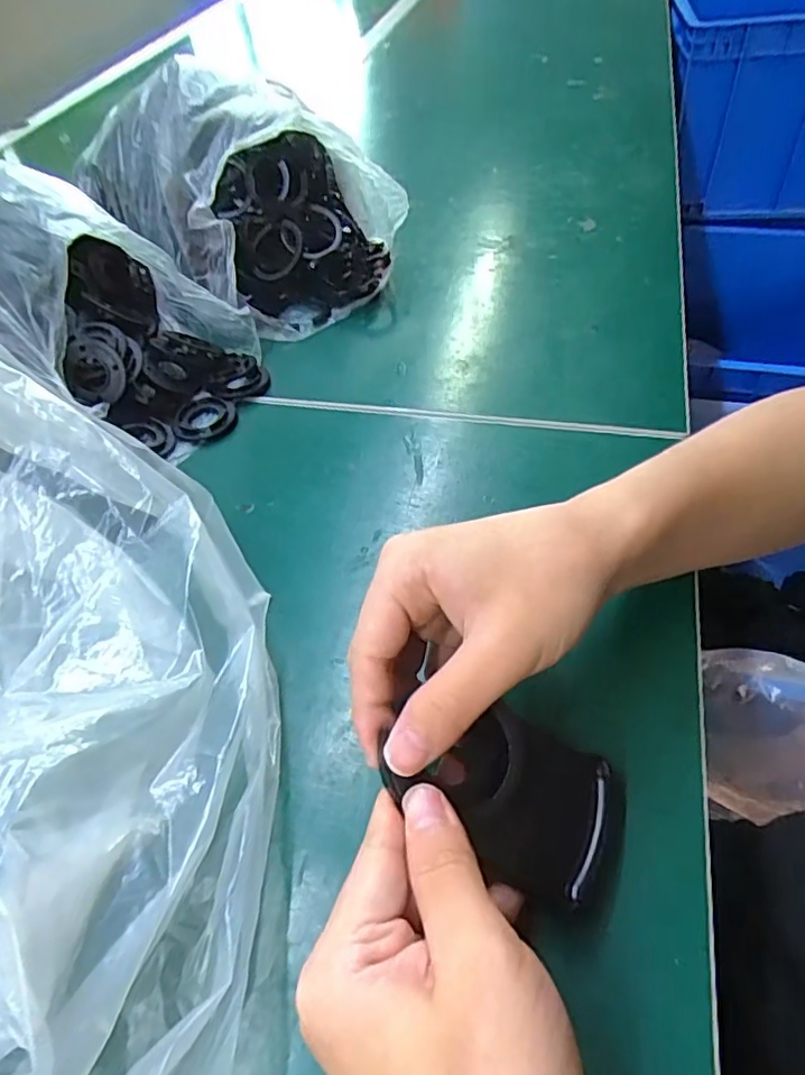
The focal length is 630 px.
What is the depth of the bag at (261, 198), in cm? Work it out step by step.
Edge pixels: (126, 97), (377, 295)
True span ~ 25.6 cm
Span in the image = sqrt((377 - 126)**2 + (295 - 97)**2) = 320 px
Depth = focal length * true span / span in the image = 630 * 25.6 / 320 = 50.4 cm
